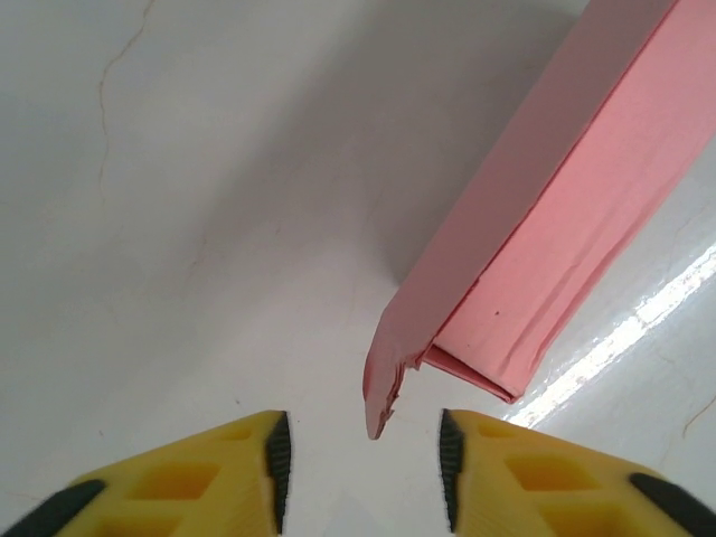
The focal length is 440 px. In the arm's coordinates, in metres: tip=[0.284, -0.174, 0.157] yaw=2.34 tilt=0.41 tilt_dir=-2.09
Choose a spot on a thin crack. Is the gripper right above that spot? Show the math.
Thin crack: at (103, 81)
Spot straight below the gripper: (397, 319)
Error right in the image ≈ -0.160 m
Error up in the image ≈ 0.132 m
Image right, in the arm's axes = (cos(yaw), sin(yaw)) = (cos(2.34), sin(2.34)) = (-0.696, 0.718)
Image up, in the arm's axes = (-sin(yaw), cos(yaw)) = (-0.718, -0.696)
Move = error right · image right + error up · image up = -0.160 · (-0.696, 0.718) + 0.132 · (-0.718, -0.696) = (0.017, -0.207) m
Goal = tip + move = (0.284, -0.174) + (0.017, -0.207) = (0.301, -0.381) m
Length of the move = √(0.017² + (-0.207)²) = 0.208 m
Lined up (within 0.02 m)? 0.208 ≥ 0.02, so no
